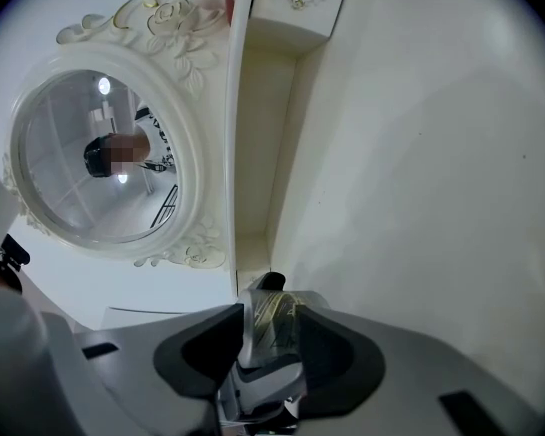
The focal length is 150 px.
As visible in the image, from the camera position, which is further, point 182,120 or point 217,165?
point 217,165

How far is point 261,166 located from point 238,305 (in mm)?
222

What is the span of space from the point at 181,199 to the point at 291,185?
221mm

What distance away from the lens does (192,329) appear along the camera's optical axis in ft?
0.19

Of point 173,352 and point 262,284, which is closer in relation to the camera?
point 173,352

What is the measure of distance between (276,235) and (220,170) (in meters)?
0.16

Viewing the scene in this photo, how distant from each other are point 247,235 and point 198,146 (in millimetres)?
213

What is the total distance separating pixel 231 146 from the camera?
140 mm

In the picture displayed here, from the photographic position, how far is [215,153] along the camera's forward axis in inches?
9.53

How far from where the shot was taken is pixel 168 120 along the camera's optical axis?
18.1cm

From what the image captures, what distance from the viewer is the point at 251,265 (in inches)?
12.74

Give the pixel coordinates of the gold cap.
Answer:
(274, 322)

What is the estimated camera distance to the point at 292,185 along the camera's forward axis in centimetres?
21.3

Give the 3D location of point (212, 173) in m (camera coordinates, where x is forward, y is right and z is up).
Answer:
(0.264, -0.110, 0.083)

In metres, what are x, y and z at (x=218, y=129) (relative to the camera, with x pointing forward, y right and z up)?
(0.220, -0.086, 0.144)

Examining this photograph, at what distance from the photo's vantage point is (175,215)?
0.31 meters

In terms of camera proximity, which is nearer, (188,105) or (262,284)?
(262,284)

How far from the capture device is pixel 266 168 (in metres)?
0.26
